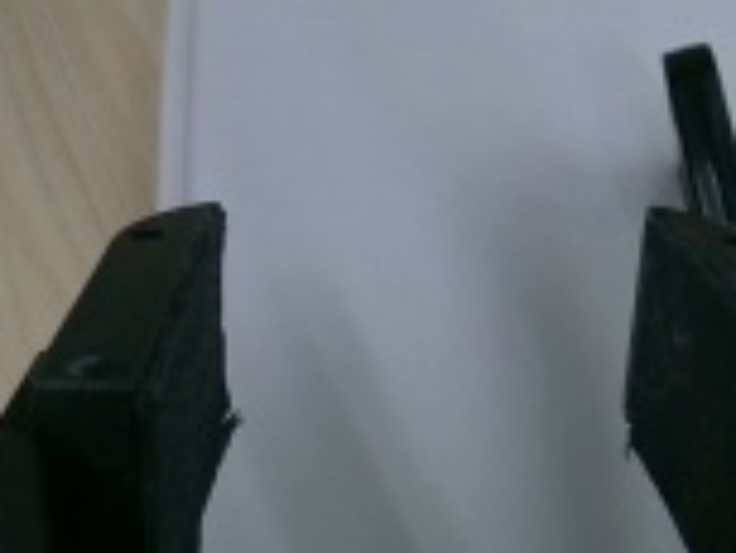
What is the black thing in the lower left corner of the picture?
It is one of the gripper's fingers.

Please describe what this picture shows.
Two black gripper fingers are held open over a plain white surface, with light wood at the left and a thin dark object at the upper right.

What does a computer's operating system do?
It manages the computer's hardware and lets other programs run.

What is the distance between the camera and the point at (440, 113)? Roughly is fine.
0.17 metres

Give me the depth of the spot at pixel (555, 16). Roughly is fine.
0.18 metres

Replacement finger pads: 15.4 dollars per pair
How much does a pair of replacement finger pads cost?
15.4 dollars

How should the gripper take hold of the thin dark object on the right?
Gently, by its sides.

